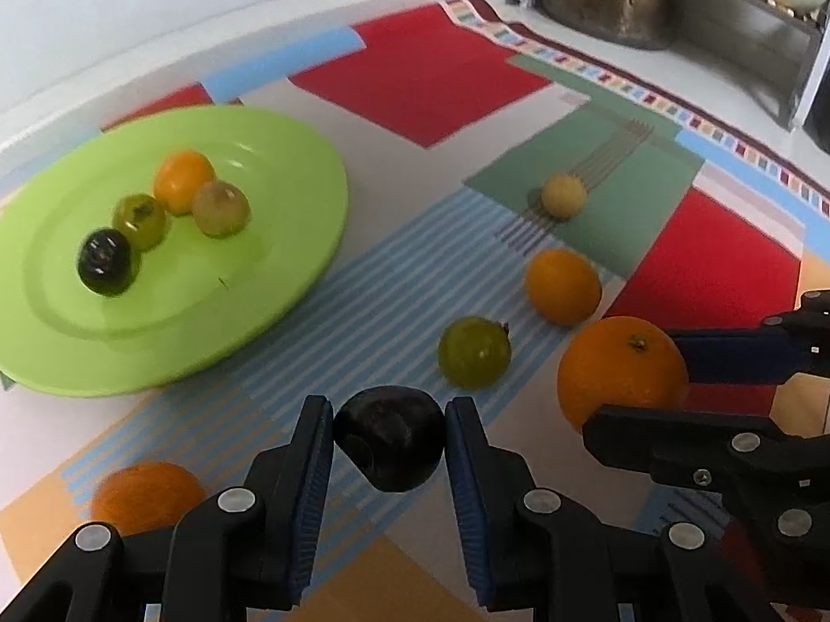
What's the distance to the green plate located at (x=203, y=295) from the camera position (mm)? about 209 mm
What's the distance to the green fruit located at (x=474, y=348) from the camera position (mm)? about 173 mm
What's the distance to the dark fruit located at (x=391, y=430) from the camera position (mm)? about 111 mm
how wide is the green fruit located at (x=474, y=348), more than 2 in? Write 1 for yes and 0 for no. 0
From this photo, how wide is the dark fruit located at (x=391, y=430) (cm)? about 2.5 cm
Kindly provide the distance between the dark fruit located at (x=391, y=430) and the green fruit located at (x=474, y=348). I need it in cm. about 6.9 cm
